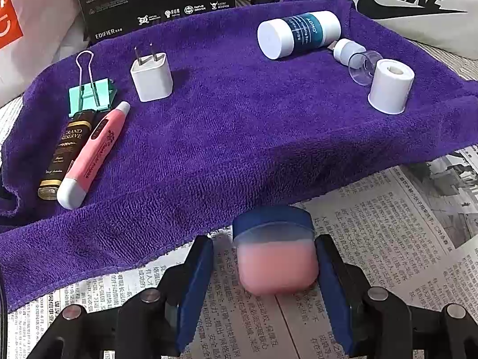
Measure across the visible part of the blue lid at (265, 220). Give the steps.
True size ≈ 3.4 cm
Endpoints: (232, 223), (310, 217)
Size in pixels = √((310 − 232)² + (223 − 217)²) = 78 px
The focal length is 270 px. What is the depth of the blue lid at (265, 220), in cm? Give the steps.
Depth = focal length × true size ÷ size in pixels = 270 × 3.4 ÷ 78 = 11.8 cm
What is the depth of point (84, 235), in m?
0.10
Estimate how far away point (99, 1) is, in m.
0.25
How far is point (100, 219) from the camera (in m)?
0.10
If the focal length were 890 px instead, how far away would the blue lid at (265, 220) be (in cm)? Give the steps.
Depth = focal length × true size ÷ size in pixels = 890 × 3.4 ÷ 78 = 38.8 cm
